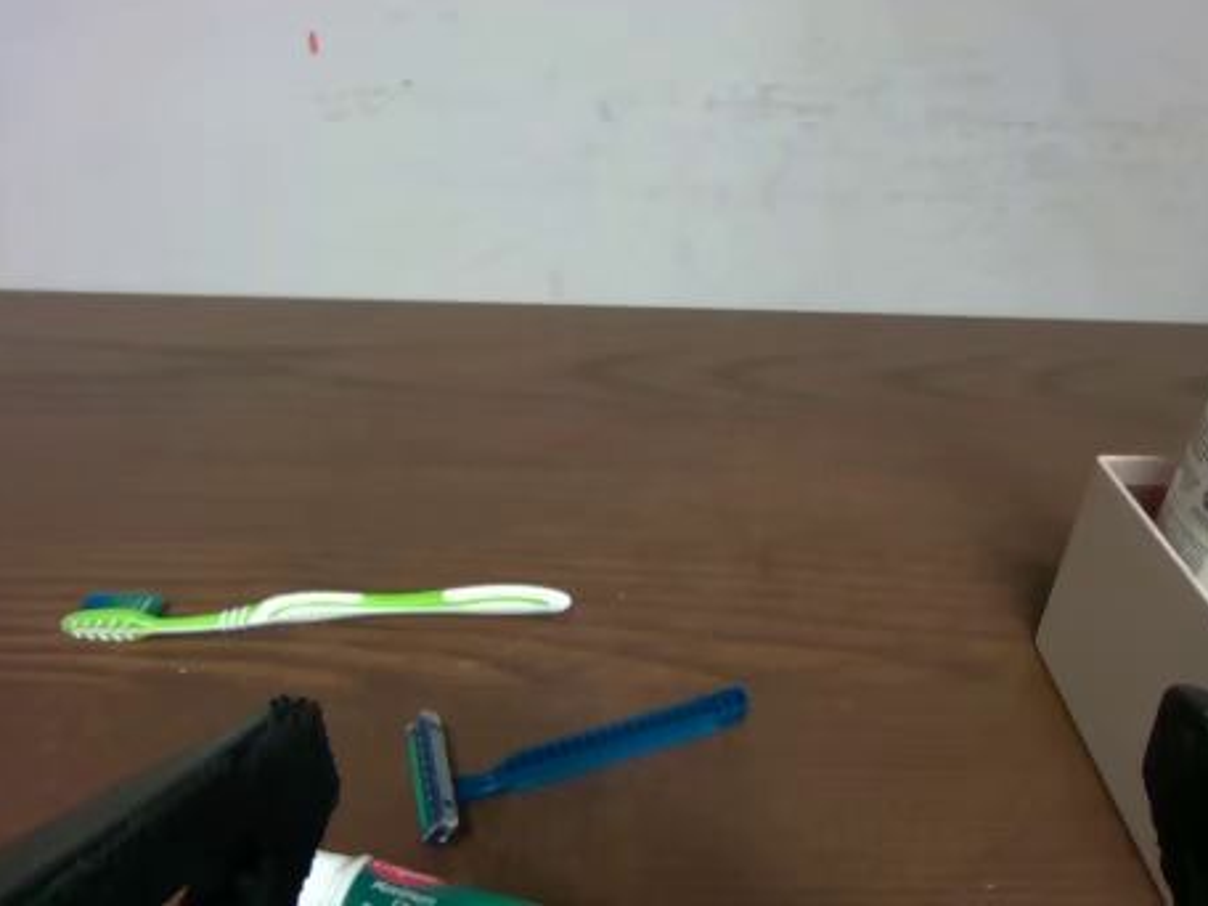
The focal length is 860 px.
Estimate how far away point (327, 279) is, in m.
0.60
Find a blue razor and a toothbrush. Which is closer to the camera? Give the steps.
Blue razor: at (597, 748), depth ≈ 29.4 cm
Toothbrush: at (120, 615), depth ≈ 32.9 cm
Compare the depths: 29.4 < 32.9
Answer: blue razor
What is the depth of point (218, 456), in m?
0.43
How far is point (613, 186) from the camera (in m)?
0.58
